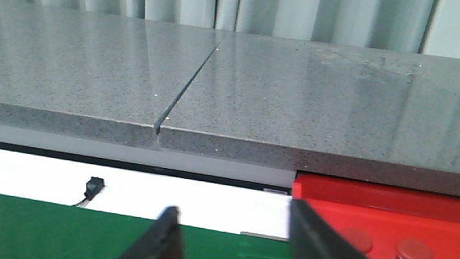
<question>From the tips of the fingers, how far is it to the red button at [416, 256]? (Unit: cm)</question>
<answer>Roughly 37.0 cm</answer>
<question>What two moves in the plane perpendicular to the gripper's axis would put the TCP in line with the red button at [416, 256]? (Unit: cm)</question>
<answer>Right 19.2 cm, down 20.3 cm</answer>
